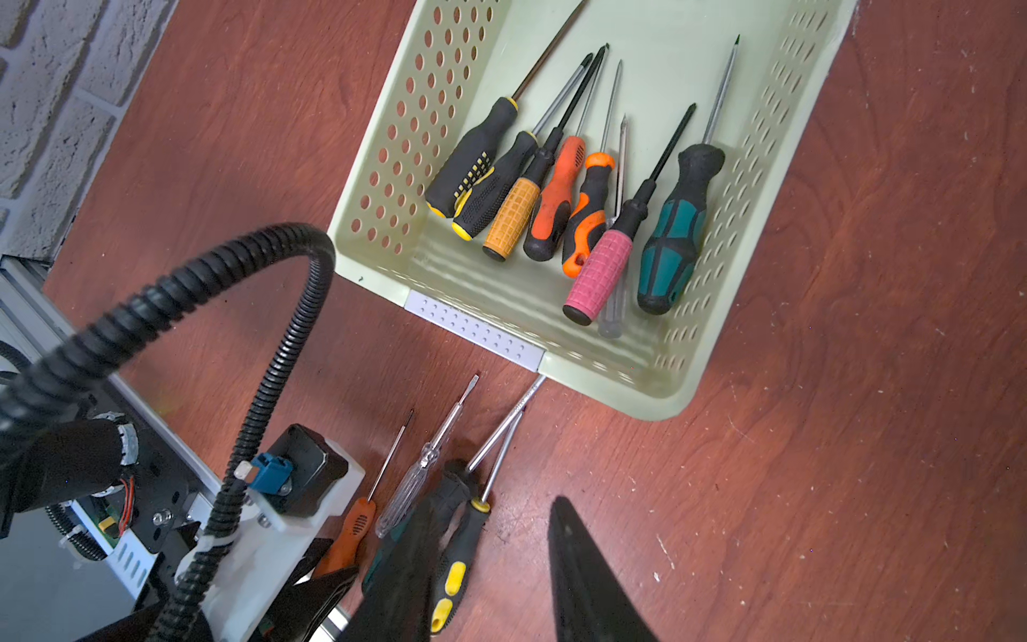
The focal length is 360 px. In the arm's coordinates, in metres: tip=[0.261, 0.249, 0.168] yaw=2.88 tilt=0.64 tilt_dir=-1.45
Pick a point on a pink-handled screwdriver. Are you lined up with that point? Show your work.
Pink-handled screwdriver: at (604, 266)
Where the gripper would land if it went straight down: (553, 420)
Offset right in the image ≈ 0.036 m
Offset up in the image ≈ 0.089 m
Image right, in the arm's axes = (cos(yaw), sin(yaw)) = (cos(2.88), sin(2.88)) = (-0.966, 0.259)
Image up, in the arm's axes = (-sin(yaw), cos(yaw)) = (-0.259, -0.966)
Move = offset right * image right + offset up * image up = 0.036 * (-0.966, 0.259) + 0.089 * (-0.259, -0.966) = (-0.058, -0.077) m
Target = tip + move = (0.261, 0.249) + (-0.058, -0.077) = (0.203, 0.172) m
Distance to move = sqrt((-0.058)^2 + (-0.077)^2) = 0.096 m
Lined up (within 0.02 m)? 0.096 >= 0.02, so no
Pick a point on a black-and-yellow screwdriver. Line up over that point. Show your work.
Black-and-yellow screwdriver: at (461, 549)
Where the gripper would land if it went straight down: (553, 420)
Offset right in the image ≈ -0.060 m
Offset up in the image ≈ -0.079 m
Image right, in the arm's axes = (cos(yaw), sin(yaw)) = (cos(2.88), sin(2.88)) = (-0.966, 0.259)
Image up, in the arm's axes = (-sin(yaw), cos(yaw)) = (-0.259, -0.966)
Move = offset right * image right + offset up * image up = -0.060 * (-0.966, 0.259) + (-0.079) * (-0.259, -0.966) = (0.078, 0.061) m
Target = tip + move = (0.261, 0.249) + (0.078, 0.061) = (0.339, 0.310) m
Distance to move = sqrt(0.078^2 + 0.061^2) = 0.099 m
Lined up already (within 0.02 m)? 0.099 >= 0.02, so no
